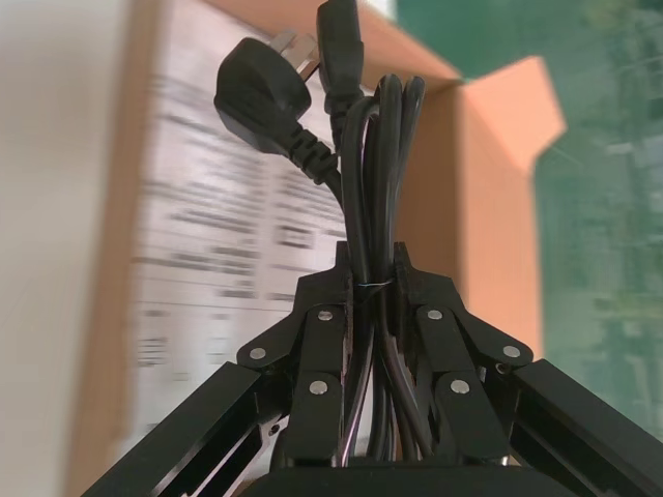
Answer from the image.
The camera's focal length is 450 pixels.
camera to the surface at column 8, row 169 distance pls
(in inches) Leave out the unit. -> 6.8
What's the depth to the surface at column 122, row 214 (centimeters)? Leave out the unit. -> 20.0
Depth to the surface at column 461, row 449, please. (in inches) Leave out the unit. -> 2.7
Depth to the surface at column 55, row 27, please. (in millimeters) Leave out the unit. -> 188
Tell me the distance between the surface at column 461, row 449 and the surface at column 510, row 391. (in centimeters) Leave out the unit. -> 2.7
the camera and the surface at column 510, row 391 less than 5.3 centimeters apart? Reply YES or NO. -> NO
